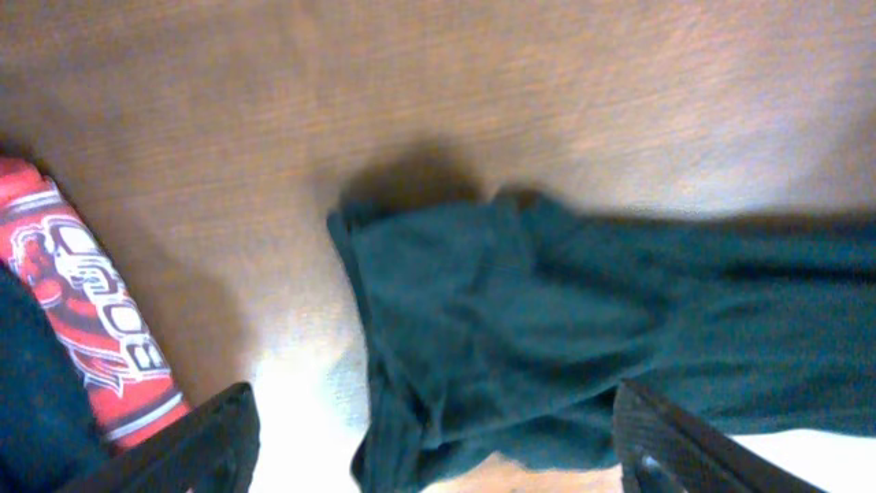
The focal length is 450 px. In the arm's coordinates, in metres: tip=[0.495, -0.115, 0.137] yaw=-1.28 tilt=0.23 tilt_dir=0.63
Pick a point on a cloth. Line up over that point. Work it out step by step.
Cloth: pixel (534, 303)
Going straight down, the gripper lands at: (455, 262)
Offset right in the picture ≈ 0.037 m
Offset up in the picture ≈ -0.020 m
Picture right, in the arm's axes = (cos(yaw), sin(yaw)) = (cos(-1.28), sin(-1.28)) = (0.287, -0.958)
Picture up, in the arm's axes = (-sin(yaw), cos(yaw)) = (0.958, 0.287)
Move = offset right · picture right + offset up · picture up = 0.037 · (0.287, -0.958) + (-0.020) · (0.958, 0.287) = (-0.009, -0.041) m
Goal = tip + move = (0.495, -0.115) + (-0.009, -0.041) = (0.486, -0.156) m
Length of the move = √((-0.009)² + (-0.041)²) = 0.042 m
Already lined up (within 0.02 m)? 0.042 ≥ 0.02, so no
